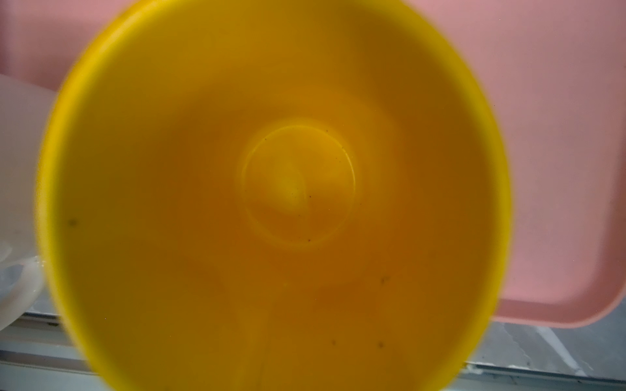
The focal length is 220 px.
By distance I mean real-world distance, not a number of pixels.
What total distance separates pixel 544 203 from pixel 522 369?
0.340ft

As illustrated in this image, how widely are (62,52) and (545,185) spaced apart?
11.74 inches

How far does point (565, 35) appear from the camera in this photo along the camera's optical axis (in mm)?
123

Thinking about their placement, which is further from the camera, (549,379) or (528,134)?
(549,379)

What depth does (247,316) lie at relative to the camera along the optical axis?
76 millimetres

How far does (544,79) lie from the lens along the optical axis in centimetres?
12.5

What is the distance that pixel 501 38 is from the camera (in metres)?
0.124

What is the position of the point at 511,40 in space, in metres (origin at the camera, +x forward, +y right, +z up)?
(0.124, 0.116, 0.079)

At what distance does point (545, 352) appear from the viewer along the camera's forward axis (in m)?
0.142

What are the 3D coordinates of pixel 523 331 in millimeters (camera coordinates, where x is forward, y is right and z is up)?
(141, 141, -86)

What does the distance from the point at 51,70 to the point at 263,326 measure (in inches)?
7.40

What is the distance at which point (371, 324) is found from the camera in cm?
6.7

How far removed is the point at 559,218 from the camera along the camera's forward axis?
131 mm

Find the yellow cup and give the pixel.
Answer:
[297, 189]

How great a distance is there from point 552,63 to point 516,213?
3.21 inches

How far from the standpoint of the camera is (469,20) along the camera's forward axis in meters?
0.124

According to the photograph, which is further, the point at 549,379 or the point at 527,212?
the point at 549,379
